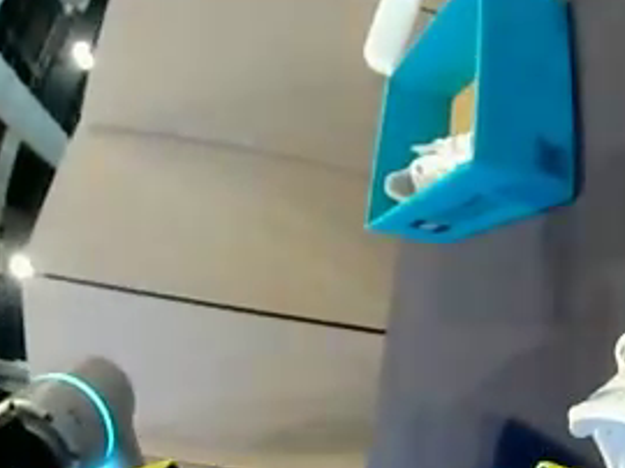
Input: I need to know which is nearer the camera, the spot at (334, 330) or the spot at (542, 42).
[A] the spot at (542, 42)
[B] the spot at (334, 330)
Output: A
Input: The spot at (526, 348) and the spot at (359, 17): which one is nearer to the camera?
[A] the spot at (526, 348)
[B] the spot at (359, 17)
Output: A
Input: How long would a straight line from the spot at (542, 42) to the spot at (359, 17) be?
[A] 159 centimetres
[B] 106 centimetres
Output: A
Input: Say how far the spot at (475, 300) is from the spot at (334, 330).
[A] 113 centimetres
[B] 226 centimetres
[C] 57 centimetres
[D] 28 centimetres
Output: A
Input: Taking depth into account, what's the distance between the spot at (526, 348) and the spot at (563, 300)?
[A] 80 centimetres
[B] 8 centimetres
[C] 18 centimetres
[D] 38 centimetres
Output: B
Input: Which is closer to where the photo was taken from, the spot at (475, 300) or the spot at (554, 28)?
[A] the spot at (475, 300)
[B] the spot at (554, 28)
Output: B
Input: I need to know if the spot at (563, 300) is closer than 24 centimetres to the camera.
[A] No
[B] Yes
Output: A
